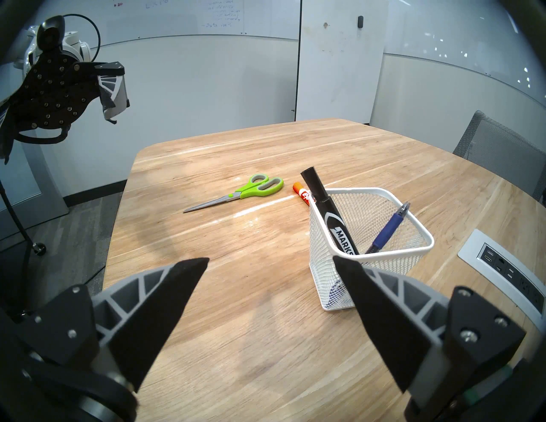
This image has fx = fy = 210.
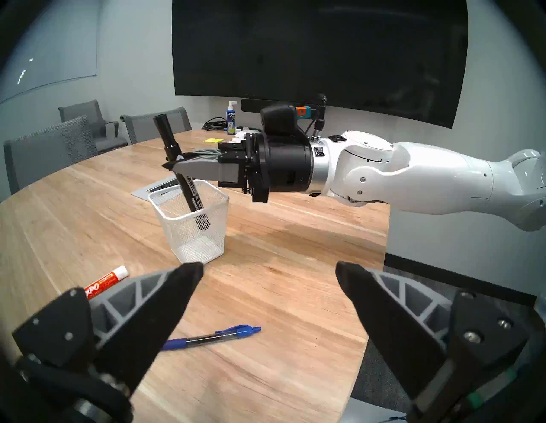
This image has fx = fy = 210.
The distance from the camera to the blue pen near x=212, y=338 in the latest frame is 0.227 m.
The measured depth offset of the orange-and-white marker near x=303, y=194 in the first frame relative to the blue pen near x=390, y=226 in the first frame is 0.200 m.
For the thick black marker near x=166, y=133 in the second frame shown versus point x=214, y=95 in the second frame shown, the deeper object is point x=214, y=95 in the second frame shown.
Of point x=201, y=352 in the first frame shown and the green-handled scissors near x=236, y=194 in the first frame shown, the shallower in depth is point x=201, y=352 in the first frame shown.
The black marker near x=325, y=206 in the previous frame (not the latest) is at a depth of 0.204 m.
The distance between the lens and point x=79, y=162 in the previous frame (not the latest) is 1.503 m.
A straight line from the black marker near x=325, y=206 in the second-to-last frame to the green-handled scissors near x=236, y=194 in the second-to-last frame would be 0.230 m long.
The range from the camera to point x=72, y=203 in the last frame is 0.458 m.
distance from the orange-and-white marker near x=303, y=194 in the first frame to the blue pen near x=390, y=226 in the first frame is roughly 0.212 m
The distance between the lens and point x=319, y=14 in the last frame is 0.807 m.
